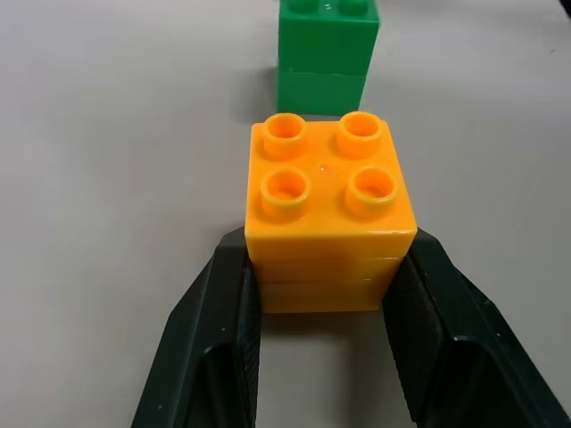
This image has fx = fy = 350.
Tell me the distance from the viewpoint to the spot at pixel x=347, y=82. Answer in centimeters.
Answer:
12.1 cm
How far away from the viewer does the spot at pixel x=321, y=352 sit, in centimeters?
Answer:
7.8 cm
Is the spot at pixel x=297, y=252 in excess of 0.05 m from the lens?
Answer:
yes
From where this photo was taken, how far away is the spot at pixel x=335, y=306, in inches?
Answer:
3.2 in
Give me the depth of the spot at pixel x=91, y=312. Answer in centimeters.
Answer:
8.5 cm
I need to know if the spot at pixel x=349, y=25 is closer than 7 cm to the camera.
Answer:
no
